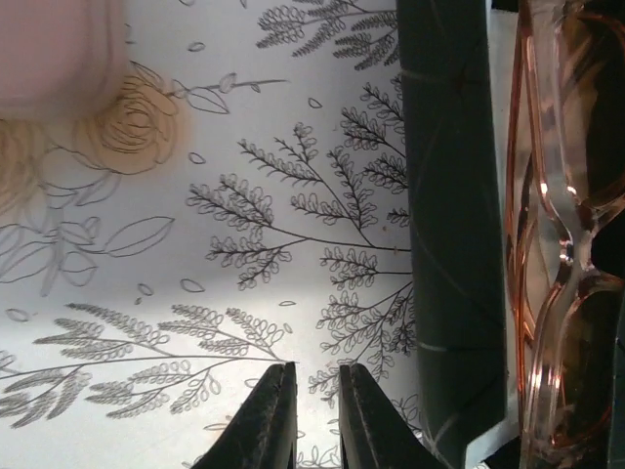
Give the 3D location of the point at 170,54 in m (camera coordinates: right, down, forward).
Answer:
(-0.039, -0.049, 0.113)

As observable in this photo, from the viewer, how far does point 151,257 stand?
121 mm

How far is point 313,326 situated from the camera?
13.5cm

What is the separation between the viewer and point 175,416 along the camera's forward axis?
0.425 feet

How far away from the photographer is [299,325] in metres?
0.133

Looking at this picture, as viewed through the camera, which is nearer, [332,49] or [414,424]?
[332,49]

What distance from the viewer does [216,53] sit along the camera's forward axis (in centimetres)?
11.6

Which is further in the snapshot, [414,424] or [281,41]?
[414,424]

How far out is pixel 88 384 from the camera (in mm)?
123

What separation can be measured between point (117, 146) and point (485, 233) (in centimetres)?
9.9

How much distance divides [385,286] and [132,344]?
7.9 cm

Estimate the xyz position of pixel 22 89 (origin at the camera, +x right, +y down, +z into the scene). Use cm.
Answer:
(-7.5, -3.7, 10.7)

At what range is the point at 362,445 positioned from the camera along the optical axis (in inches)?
2.37

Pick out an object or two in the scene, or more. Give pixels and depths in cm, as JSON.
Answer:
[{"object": "pink case", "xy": [1, 54], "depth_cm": 10.5}]

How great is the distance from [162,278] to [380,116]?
3.18 inches

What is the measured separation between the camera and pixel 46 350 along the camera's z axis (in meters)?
0.119
